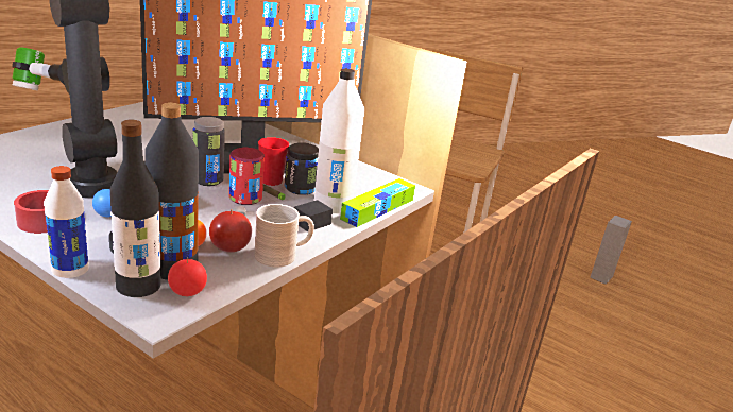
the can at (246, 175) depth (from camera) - 1.48 metres
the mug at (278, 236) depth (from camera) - 1.28 metres
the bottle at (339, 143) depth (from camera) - 1.46 metres
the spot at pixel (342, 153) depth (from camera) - 1.47 metres
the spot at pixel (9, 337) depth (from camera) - 2.37 metres
